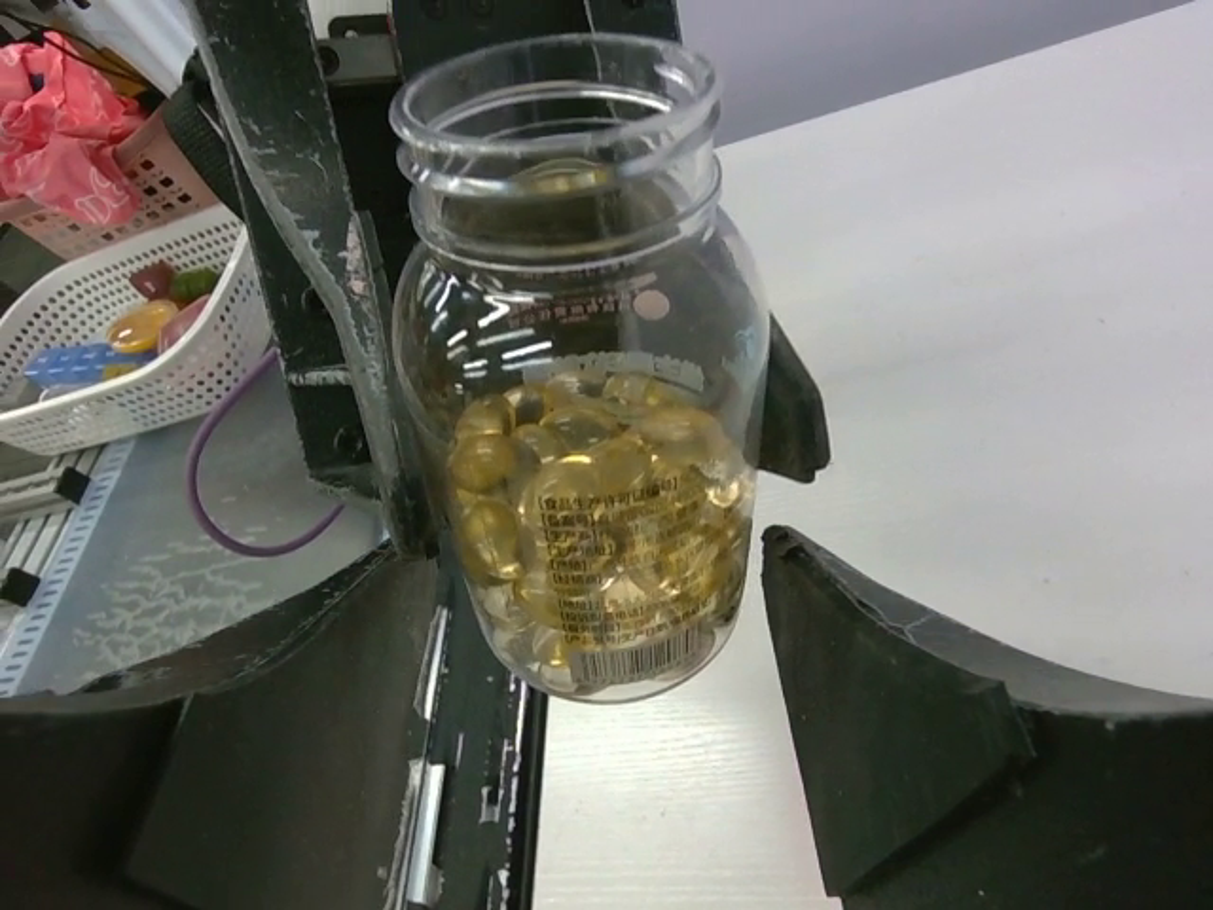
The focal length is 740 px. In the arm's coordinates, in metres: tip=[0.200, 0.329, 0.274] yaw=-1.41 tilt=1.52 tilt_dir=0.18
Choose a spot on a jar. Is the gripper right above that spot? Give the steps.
Jar: at (582, 327)
Going straight down, the gripper lands at: (597, 541)
Error right in the picture: about 0.023 m, ignoring height (the point only appears left of the landing spot because of the viewpoint)
Error up in the picture: about -0.015 m, ignoring height (the point only appears above the landing spot because of the viewpoint)
Picture right, in the arm's axes = (cos(yaw), sin(yaw)) = (cos(-1.41), sin(-1.41)) = (0.160, -0.987)
Picture up, in the arm's axes = (-sin(yaw), cos(yaw)) = (0.987, 0.160)
Move = error right * picture right + error up * picture up = 0.023 * (0.160, -0.987) + (-0.015) * (0.987, 0.160) = (-0.011, -0.025) m
Target = tip + move = (0.200, 0.329) + (-0.011, -0.025) = (0.189, 0.304) m
Length of the move = sqrt((-0.011)^2 + (-0.025)^2) = 0.027 m
Lined up (within 0.02 m)? 0.027 >= 0.02, so no
